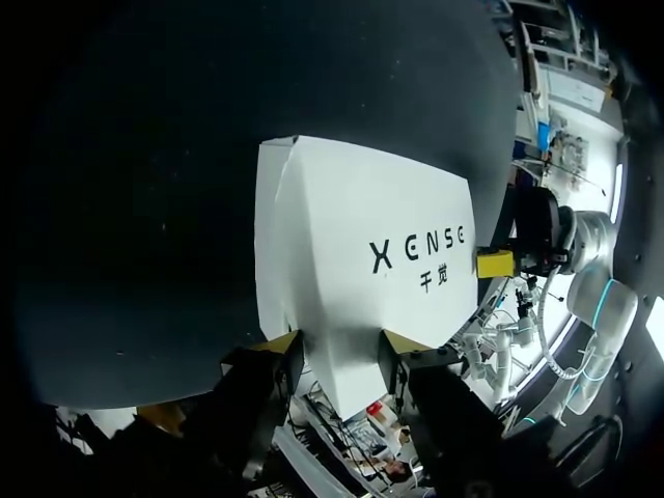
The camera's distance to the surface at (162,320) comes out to 10.8 centimetres.
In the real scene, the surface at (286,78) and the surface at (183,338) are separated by 19.2 centimetres, point to point.
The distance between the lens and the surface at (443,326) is 17.7 centimetres.
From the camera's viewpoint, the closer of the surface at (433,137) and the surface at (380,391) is the surface at (380,391).
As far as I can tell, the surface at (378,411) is 267.9 centimetres from the camera.
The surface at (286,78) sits 9.7 centimetres from the camera.
